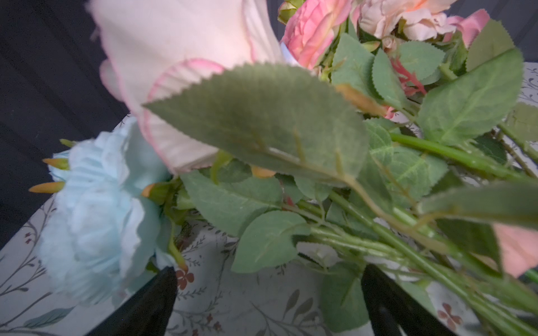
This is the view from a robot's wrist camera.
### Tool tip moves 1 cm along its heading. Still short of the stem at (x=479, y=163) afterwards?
yes

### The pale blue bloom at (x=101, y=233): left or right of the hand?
left

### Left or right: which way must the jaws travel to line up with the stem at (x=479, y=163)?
right

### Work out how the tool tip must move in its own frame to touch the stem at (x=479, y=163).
10.8 cm to the right, then 4.7 cm up, then 2.4 cm forward

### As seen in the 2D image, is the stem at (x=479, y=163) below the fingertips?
no

